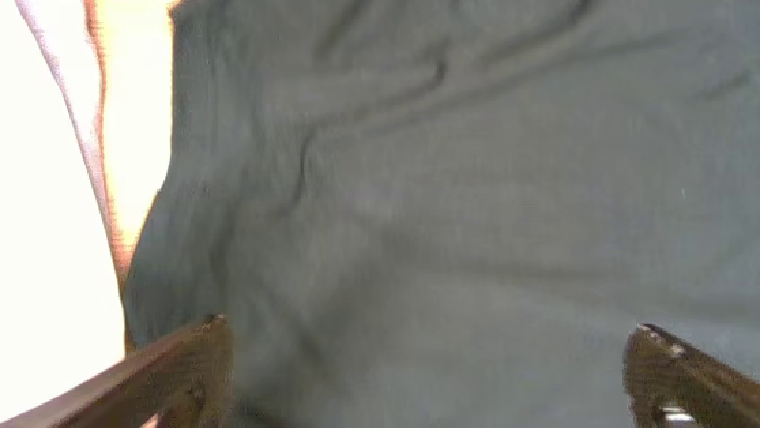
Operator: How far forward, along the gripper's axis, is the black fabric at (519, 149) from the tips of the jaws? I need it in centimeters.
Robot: 24.7
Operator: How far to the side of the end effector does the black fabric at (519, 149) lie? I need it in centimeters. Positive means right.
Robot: +6.7
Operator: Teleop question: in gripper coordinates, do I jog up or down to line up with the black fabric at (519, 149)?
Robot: down
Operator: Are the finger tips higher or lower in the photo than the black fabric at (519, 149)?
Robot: lower
